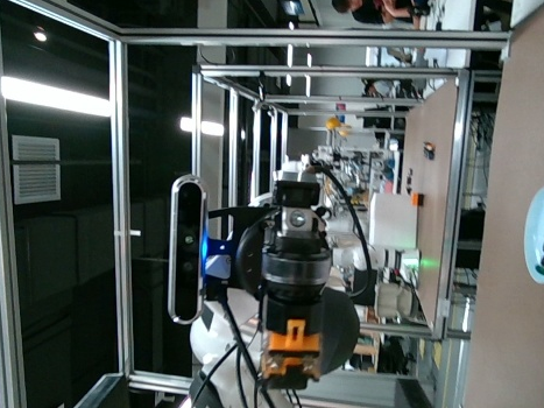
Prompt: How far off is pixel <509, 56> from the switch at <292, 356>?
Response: around 127.3 cm

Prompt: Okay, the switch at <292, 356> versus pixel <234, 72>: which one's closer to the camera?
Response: the switch at <292, 356>

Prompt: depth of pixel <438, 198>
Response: around 220.5 cm

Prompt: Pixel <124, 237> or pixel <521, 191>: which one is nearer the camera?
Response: pixel <521, 191>

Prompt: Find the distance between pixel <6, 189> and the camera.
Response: around 99.6 cm

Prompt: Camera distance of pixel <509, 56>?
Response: around 121.8 cm

